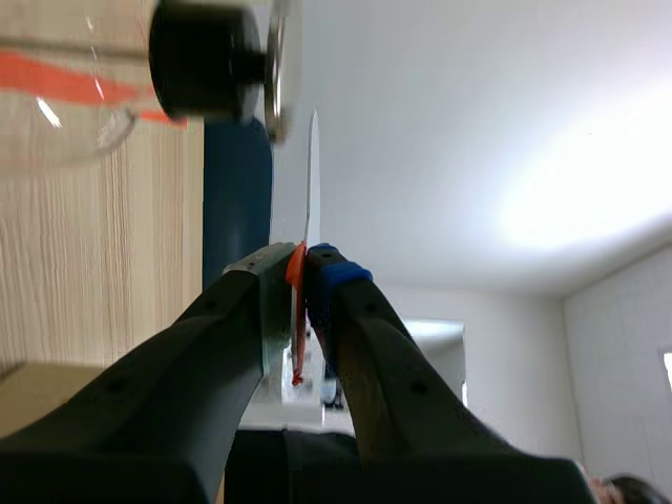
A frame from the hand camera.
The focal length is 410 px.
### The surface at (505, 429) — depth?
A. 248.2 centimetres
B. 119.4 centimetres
A

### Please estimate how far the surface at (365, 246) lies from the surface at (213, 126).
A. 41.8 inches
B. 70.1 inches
B

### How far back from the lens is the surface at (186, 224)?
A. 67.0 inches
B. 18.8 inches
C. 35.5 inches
B

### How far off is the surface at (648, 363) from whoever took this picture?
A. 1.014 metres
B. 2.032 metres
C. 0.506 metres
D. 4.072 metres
B

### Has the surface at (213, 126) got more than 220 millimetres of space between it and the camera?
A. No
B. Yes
B

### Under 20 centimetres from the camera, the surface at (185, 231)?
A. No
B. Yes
A

